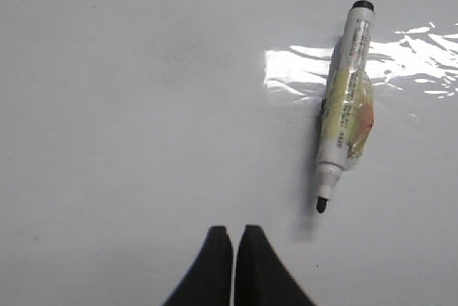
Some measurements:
(1) how far forward must the claw go to be level with the whiteboard @ (105, 110)
A. 3.9 inches
B. 2.4 inches
C. 1.4 inches
D. 6.4 inches
Solution: D
(2) Range to the marker @ (344, 116)?
A. 4.6 inches
B. 9.6 inches
Solution: B
(3) Work out how far left or right the whiteboard @ (105, 110) is from the claw.
A. 2.9 inches right
B. 2.9 inches left
Solution: B
